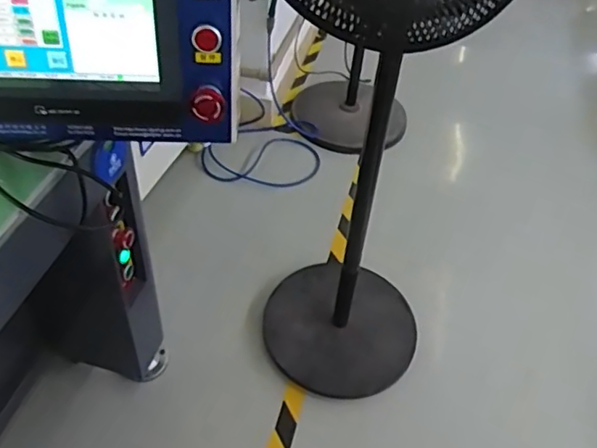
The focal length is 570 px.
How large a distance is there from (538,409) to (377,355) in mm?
353

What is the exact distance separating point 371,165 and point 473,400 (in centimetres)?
60.4

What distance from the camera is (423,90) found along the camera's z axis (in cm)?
187.6

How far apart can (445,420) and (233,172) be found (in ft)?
3.08

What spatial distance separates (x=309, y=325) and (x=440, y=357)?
0.31 metres

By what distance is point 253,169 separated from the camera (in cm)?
180.9

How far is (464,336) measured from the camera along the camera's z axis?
135.0 centimetres

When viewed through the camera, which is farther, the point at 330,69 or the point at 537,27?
the point at 330,69

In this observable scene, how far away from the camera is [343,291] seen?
4.243 feet

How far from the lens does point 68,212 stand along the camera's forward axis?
72.8cm

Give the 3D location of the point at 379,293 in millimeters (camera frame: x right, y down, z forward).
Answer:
(201, 168, 1431)

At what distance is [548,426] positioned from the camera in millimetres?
1212

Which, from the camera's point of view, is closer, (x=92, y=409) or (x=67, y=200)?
(x=67, y=200)

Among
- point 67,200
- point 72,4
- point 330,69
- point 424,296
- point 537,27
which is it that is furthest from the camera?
point 330,69

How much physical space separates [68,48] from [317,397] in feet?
3.18

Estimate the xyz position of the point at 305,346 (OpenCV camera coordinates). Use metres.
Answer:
(0.018, 0.285, 1.362)

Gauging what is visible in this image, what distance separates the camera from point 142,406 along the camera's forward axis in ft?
4.19

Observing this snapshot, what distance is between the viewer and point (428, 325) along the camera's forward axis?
1377 millimetres

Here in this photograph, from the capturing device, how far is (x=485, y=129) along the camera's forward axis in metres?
1.88

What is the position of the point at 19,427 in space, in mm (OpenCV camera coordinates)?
(-566, 409, 1193)

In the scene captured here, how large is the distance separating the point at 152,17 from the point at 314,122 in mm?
1434

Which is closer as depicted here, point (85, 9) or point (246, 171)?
point (85, 9)

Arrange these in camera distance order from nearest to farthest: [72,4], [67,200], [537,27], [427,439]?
[72,4] < [67,200] < [427,439] < [537,27]
